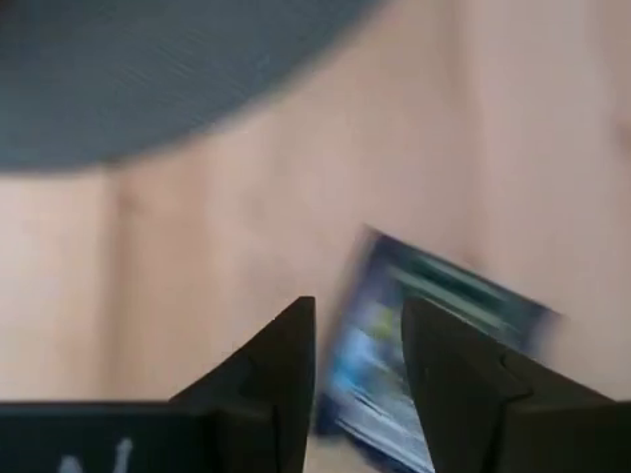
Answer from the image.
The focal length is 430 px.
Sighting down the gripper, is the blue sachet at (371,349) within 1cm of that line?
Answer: no
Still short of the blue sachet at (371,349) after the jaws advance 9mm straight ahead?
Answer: yes
